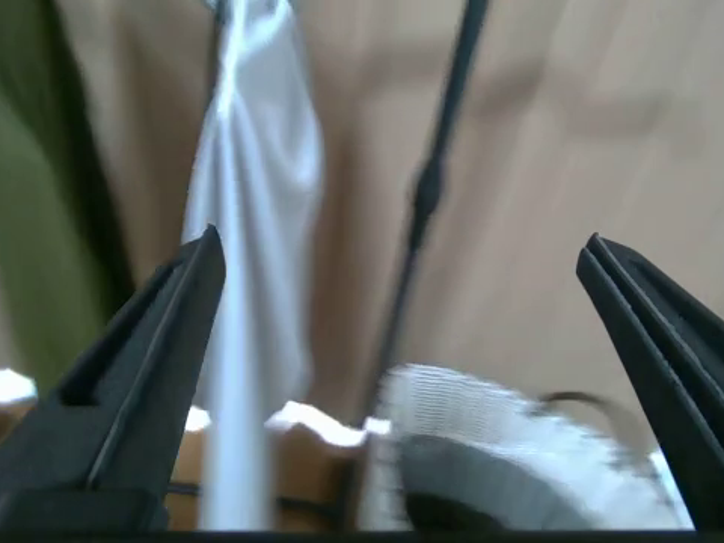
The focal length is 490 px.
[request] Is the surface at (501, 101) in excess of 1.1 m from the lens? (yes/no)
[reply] No
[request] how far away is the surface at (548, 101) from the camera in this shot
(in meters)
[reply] About 0.705 m
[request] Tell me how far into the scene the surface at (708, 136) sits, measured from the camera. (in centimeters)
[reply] About 76.1 cm
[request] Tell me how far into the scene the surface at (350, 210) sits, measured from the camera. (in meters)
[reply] About 0.817 m
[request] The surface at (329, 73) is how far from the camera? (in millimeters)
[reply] About 664 mm
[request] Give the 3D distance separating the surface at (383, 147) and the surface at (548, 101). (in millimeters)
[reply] About 247 mm
